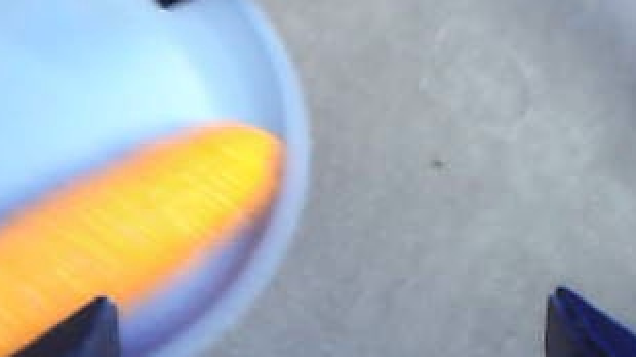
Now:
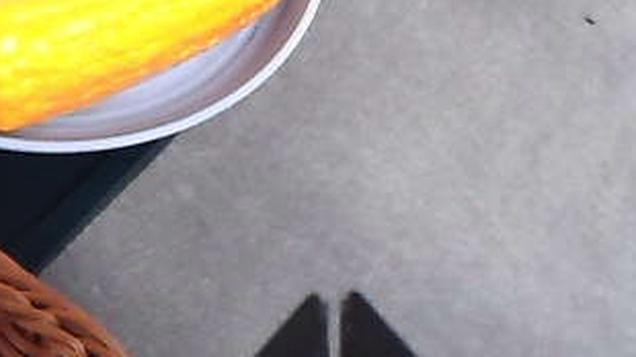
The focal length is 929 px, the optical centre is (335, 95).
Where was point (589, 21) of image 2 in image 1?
[438, 164]
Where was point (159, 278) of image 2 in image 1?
out of view
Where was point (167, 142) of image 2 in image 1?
hidden
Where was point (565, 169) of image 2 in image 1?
[417, 312]
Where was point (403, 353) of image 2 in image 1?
on the gripper
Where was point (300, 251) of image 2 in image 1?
out of view
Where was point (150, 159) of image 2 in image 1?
hidden
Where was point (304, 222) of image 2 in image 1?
out of view
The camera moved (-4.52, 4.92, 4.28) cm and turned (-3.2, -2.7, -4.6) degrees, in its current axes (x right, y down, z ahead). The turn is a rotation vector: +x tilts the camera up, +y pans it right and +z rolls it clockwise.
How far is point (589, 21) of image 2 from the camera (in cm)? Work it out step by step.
Same point in image 1: (438, 164)
Lens distortion: small
Corrected for the turn = (438, 164) rotated by (3.2, 2.7, 4.6) degrees = (478, 122)
Disparity in x = 478 - 589 = -111 px
Pixels from centre = 478 - 335 = 143 px
Depth = (focal length × move right - pixels from centre × move ahead) / disparity = (929 × (-4.52) - 143 × 4.28) / (-111) = (-4199.08 - 612.04) / (-111) = -4811.12 / (-111) = 43.3 cm
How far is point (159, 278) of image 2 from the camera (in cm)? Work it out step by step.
Same point in image 1: out of view, so can't triangulate
Depth ≈ 32.1 cm
